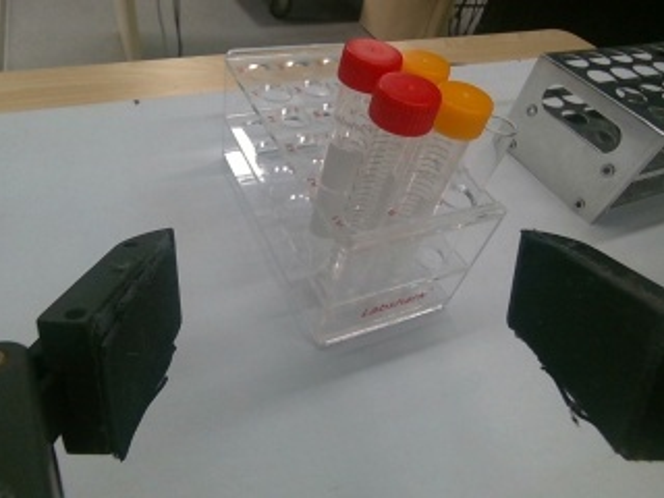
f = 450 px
**Question:** Which one is deeper in the image, the spot at <355, 42> or the spot at <69, 28>? Reply in plain English.
**Answer:** That's the spot at <69, 28>.

**Question:** Which is nearest the camera out of the spot at <413, 111> and the spot at <113, 162>? Reply in plain English.
**Answer:** Should be the spot at <413, 111>.

**Question:** Determine whether the spot at <227, 196> is located at a distance greater than 0.2 meters from the camera.
**Answer:** Yes.

